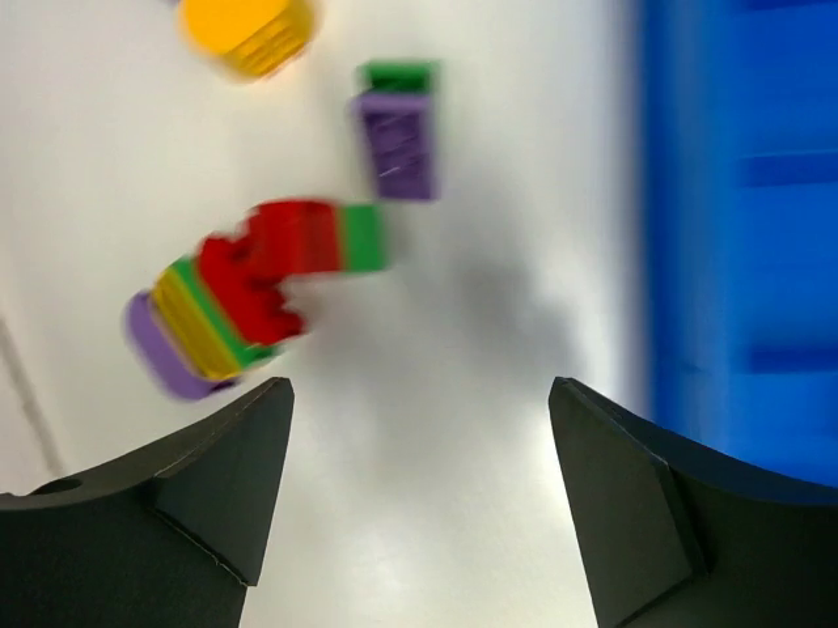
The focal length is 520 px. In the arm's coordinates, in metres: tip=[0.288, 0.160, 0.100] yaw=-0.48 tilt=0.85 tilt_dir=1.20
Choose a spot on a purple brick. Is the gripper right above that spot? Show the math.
Purple brick: pixel (397, 118)
Where the gripper would land: (449, 360)
Gap right in the image ≈ -0.016 m
Gap up in the image ≈ 0.105 m
Image right, in the arm's axes = (cos(yaw), sin(yaw)) = (cos(-0.48), sin(-0.48)) = (0.887, -0.462)
Image up, in the arm's axes = (-sin(yaw), cos(yaw)) = (0.462, 0.887)
Move = gap right × image right + gap up × image up = -0.016 × (0.887, -0.462) + 0.105 × (0.462, 0.887) = (0.034, 0.101) m
Goal = tip + move = (0.288, 0.160) + (0.034, 0.101) = (0.322, 0.261) m
Distance to move = √(0.034² + 0.101²) = 0.107 m
Lined up (within 0.02 m)? 0.107 ≥ 0.02, so no
